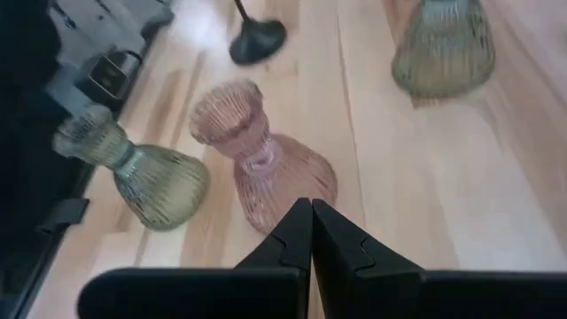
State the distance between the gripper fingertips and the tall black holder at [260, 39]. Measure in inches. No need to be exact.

10 inches.

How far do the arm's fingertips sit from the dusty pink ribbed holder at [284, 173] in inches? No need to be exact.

3 inches.

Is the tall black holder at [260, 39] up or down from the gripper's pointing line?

Up.

